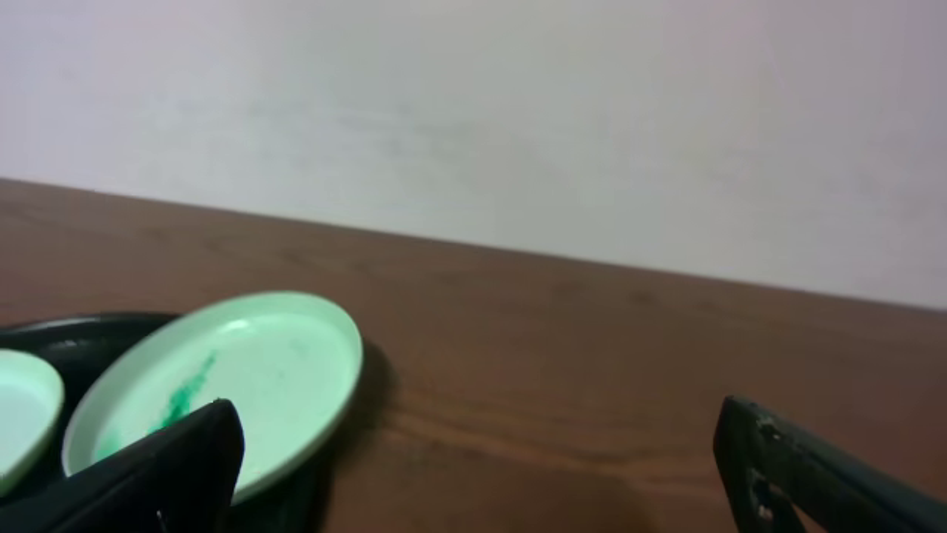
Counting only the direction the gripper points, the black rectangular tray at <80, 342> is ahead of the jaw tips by 25.5 centimetres.
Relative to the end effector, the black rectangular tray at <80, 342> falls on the left.
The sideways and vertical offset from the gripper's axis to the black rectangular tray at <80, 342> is 32.2 centimetres to the left and 15.0 centimetres down.
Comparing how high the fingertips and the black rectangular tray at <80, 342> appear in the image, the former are lower.
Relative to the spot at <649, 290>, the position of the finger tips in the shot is lower.
